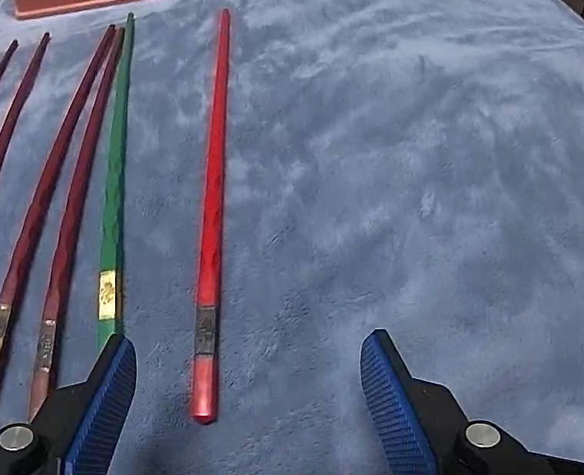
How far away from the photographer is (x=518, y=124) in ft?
0.705

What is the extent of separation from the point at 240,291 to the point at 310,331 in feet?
0.095

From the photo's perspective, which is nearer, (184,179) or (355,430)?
(355,430)

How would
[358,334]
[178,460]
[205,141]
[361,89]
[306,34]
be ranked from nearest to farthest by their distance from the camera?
[178,460]
[358,334]
[205,141]
[361,89]
[306,34]

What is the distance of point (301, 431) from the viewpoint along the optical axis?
0.140 m

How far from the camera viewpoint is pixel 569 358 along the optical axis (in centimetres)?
15.1

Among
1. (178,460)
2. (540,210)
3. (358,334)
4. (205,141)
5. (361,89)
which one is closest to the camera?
(178,460)

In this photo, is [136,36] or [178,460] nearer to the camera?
[178,460]

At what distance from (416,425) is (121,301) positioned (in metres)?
0.117

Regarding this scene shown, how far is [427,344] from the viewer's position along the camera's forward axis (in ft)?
0.511

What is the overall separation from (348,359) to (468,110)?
0.142 m

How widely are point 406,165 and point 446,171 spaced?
0.018 m

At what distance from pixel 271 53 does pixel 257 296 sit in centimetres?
14.8

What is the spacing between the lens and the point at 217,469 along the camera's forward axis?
0.132 m

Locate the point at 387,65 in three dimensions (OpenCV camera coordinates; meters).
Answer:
(0.053, -0.093, 0.244)

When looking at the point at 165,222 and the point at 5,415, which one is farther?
the point at 165,222

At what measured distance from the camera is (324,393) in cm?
14.8

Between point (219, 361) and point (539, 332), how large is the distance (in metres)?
0.116

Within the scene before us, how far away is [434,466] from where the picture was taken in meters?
0.075

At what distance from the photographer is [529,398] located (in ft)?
0.469

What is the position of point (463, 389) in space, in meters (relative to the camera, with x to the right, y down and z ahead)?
(0.058, 0.050, 0.146)

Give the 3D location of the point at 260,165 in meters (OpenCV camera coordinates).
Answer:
(-0.013, -0.031, 0.203)

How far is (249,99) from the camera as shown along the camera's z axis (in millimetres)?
228
